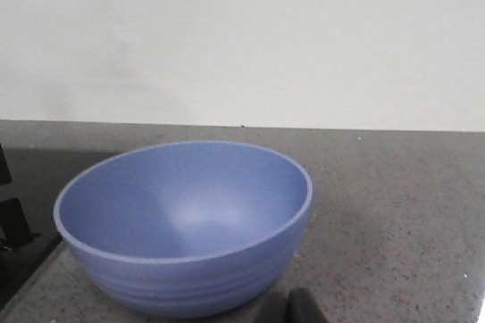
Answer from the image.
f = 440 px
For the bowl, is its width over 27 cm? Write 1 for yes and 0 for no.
0
